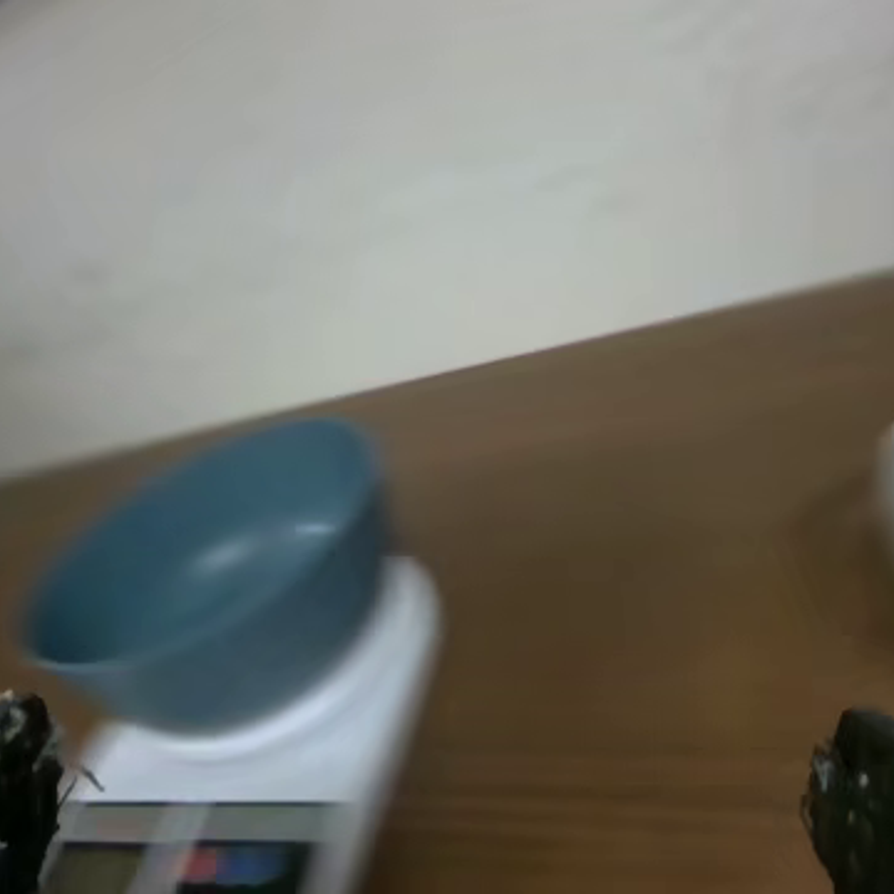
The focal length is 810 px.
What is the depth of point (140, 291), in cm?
71.7
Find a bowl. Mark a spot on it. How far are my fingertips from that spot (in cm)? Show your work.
Where the fingertips would meet: at (446, 741), depth ≈ 9.5 cm
Bowl: at (247, 624), depth ≈ 28.6 cm
Ahead = object depth − fingertip depth = 28.6 − 9.5 = 19.1 cm
Right of the fingertips ≈ -7.1 cm
Down from the fingertips ≈ 2.9 cm
Distance = √(ahead² + right² + down²) = √(19.1² + (-7.1)² + 2.9²) = 20.6 cm
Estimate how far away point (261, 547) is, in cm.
43.1
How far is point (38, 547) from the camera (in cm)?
67.5
